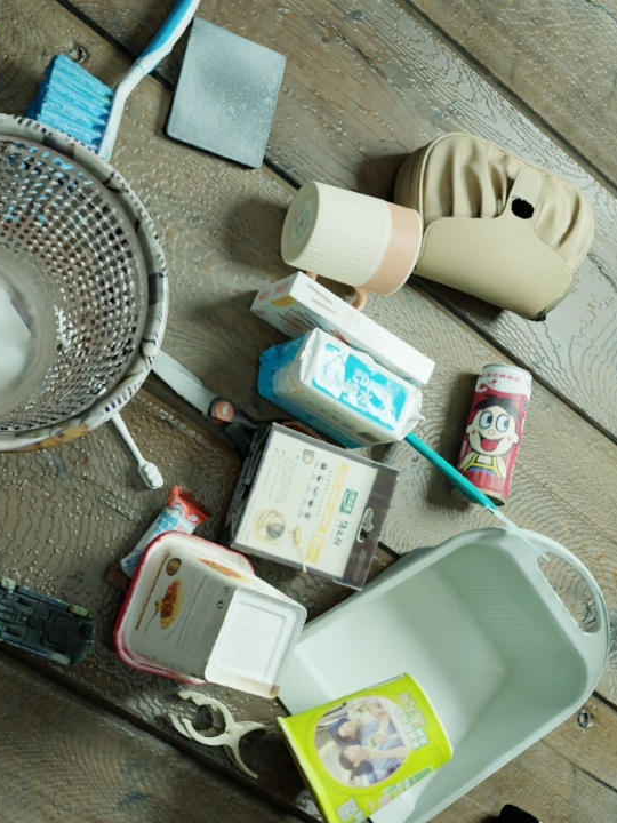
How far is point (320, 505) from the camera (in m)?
0.892
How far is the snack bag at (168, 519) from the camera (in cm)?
89.2
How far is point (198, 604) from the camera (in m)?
0.780
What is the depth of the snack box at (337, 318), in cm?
95.3
